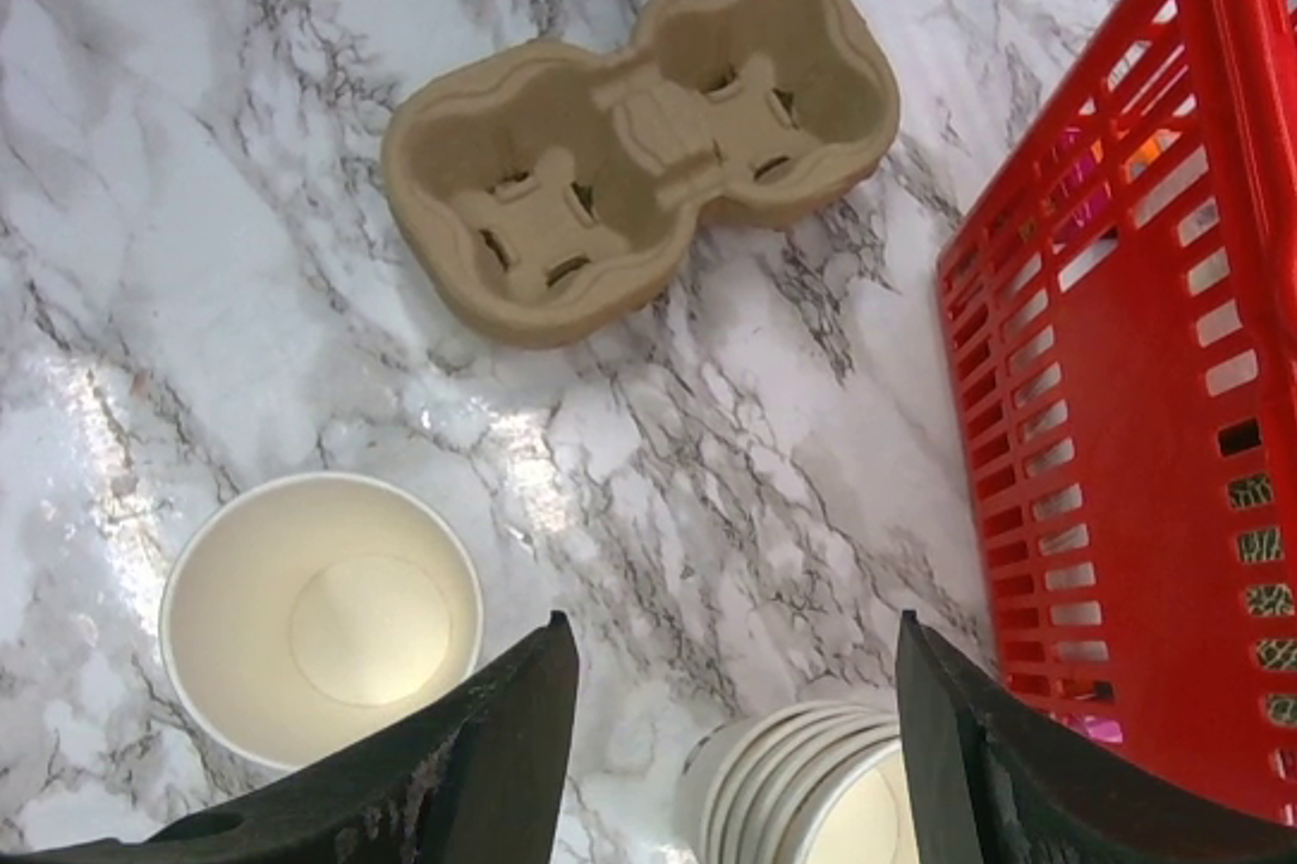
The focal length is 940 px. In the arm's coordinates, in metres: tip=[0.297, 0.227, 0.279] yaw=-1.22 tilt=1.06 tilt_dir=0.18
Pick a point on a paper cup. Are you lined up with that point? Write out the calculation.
Paper cup: pixel (321, 611)
Spot straight below the gripper: (577, 673)
Offset right in the image ~ -0.101 m
Offset up in the image ~ 0.025 m
Image right, in the arm's axes = (cos(yaw), sin(yaw)) = (cos(-1.22), sin(-1.22)) = (0.344, -0.939)
Image up, in the arm's axes = (-sin(yaw), cos(yaw)) = (0.939, 0.344)
Move = offset right * image right + offset up * image up = -0.101 * (0.344, -0.939) + 0.025 * (0.939, 0.344) = (-0.011, 0.103) m
New position = tip + move = (0.297, 0.227) + (-0.011, 0.103) = (0.286, 0.330) m
Length of the move = sqrt((-0.011)**2 + 0.103**2) = 0.104 m
Lined up (within 0.02 m)? 0.104 >= 0.02, so no
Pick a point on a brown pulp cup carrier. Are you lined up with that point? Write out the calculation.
Brown pulp cup carrier: pixel (556, 173)
Spot straight below the gripper: (577, 673)
Offset right in the image ~ -0.017 m
Offset up in the image ~ 0.211 m
Image right, in the arm's axes = (cos(yaw), sin(yaw)) = (cos(-1.22), sin(-1.22)) = (0.344, -0.939)
Image up, in the arm's axes = (-sin(yaw), cos(yaw)) = (0.939, 0.344)
Move = offset right * image right + offset up * image up = -0.017 * (0.344, -0.939) + 0.211 * (0.939, 0.344) = (0.192, 0.089) m
New position = tip + move = (0.297, 0.227) + (0.192, 0.089) = (0.489, 0.316) m
Length of the move = sqrt(0.192**2 + 0.089**2) = 0.212 m
Lined up (within 0.02 m)? 0.212 >= 0.02, so no
